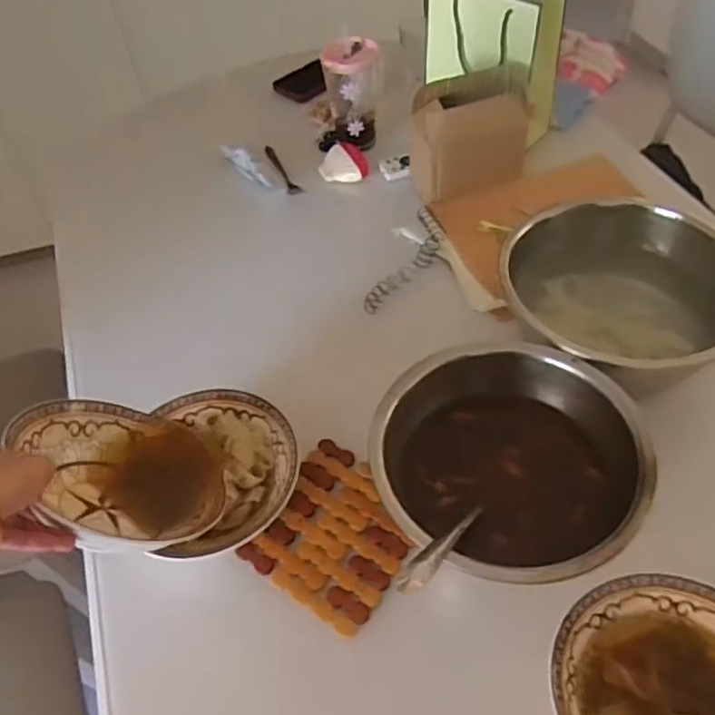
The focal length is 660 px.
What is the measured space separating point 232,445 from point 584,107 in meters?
0.78

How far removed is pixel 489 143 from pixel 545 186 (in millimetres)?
111

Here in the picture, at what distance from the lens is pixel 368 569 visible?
1.943 ft

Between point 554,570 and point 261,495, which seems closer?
point 554,570

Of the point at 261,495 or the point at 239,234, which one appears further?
the point at 239,234

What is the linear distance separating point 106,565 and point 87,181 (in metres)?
0.62

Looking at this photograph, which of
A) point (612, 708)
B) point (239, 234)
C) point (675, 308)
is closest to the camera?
point (612, 708)

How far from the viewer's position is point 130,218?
3.291 ft

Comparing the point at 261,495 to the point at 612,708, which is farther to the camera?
the point at 261,495

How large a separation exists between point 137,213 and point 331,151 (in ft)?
1.03

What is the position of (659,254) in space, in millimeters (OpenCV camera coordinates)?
(331, -113, 720)

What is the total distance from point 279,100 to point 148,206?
1.045ft

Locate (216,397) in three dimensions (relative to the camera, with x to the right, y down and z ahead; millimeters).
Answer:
(-145, 42, 676)

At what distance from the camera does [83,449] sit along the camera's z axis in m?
0.59

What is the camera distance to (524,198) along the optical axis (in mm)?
933

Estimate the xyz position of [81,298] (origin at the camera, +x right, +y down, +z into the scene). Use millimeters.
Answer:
(-404, -86, 958)

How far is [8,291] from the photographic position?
2.17m

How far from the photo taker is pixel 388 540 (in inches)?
23.86

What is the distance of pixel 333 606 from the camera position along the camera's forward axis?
575 millimetres

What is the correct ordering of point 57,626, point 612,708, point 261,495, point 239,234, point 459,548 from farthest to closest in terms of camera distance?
1. point 239,234
2. point 57,626
3. point 261,495
4. point 459,548
5. point 612,708

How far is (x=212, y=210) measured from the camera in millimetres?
994

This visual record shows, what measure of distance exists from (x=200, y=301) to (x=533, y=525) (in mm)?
635

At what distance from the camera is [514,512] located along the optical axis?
0.59 meters
